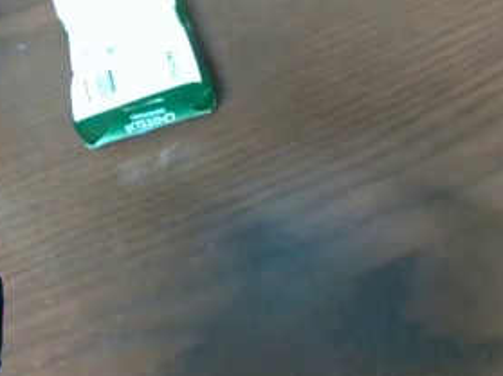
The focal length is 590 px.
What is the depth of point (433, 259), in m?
0.206
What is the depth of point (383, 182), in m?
0.226
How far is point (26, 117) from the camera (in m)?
0.265
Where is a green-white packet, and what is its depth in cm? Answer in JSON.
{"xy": [139, 85], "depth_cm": 23.4}
